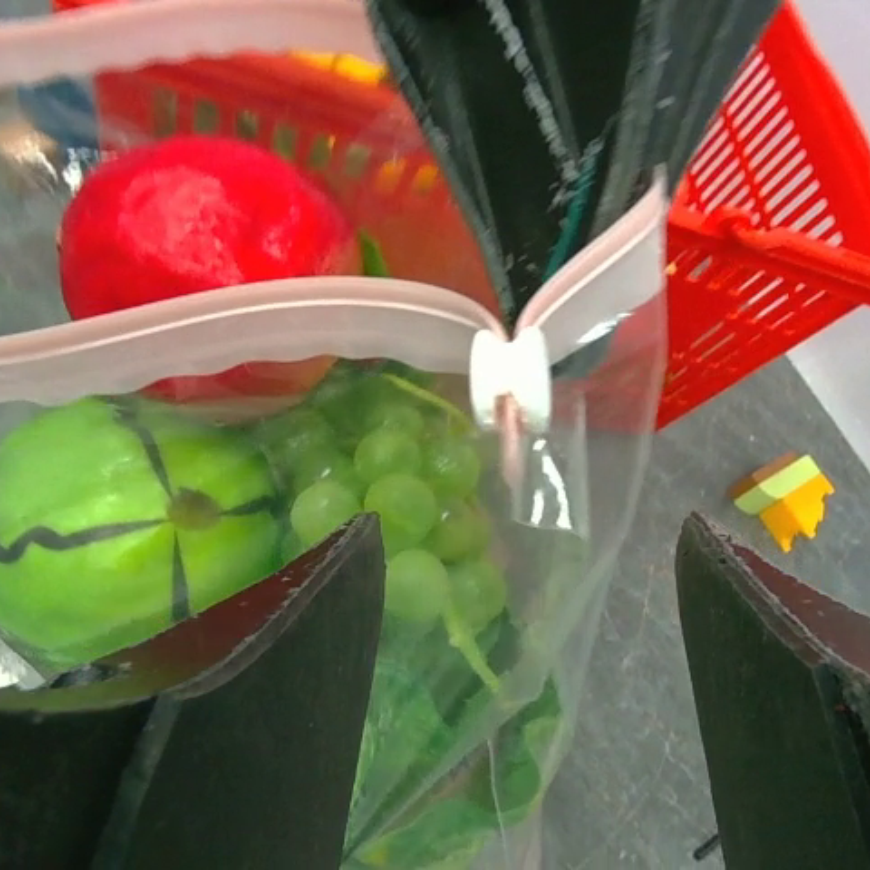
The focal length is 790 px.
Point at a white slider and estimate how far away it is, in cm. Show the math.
Location: (512, 367)
Opposite edges: (470, 379), (550, 379)
Size in pixels = 550 - 470 = 80 px
Actual size ≈ 1.3 cm
Depth = focal length · actual size / size in pixels = 790 · 1.3 / 80 = 12.8 cm
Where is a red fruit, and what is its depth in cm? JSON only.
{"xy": [198, 216], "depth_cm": 17.7}
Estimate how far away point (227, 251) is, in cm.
17.7
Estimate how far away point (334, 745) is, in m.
0.11
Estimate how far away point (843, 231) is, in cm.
49.4
